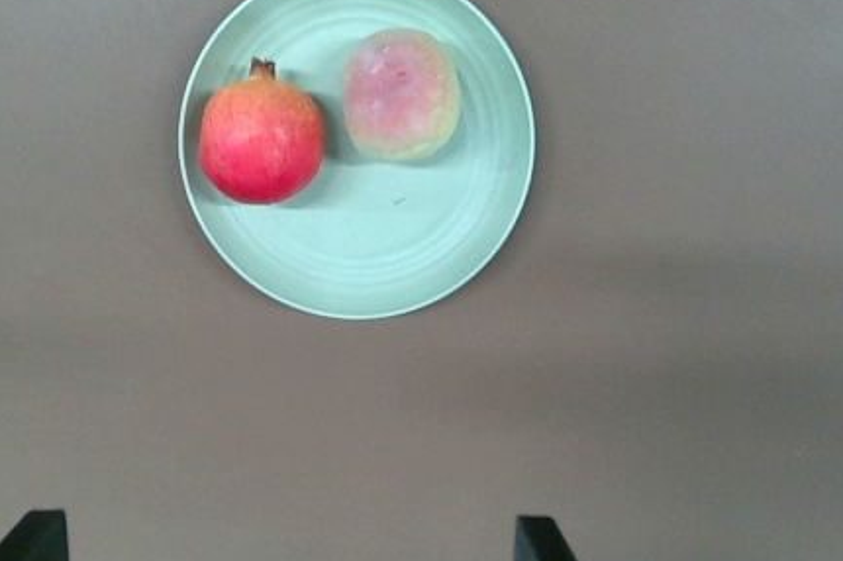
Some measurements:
the fruit at column 261, row 134 width (centimeters): 7.6
width of the green plate in scene (centimeters): 22.7
the green plate camera distance (centimeters): 51.3
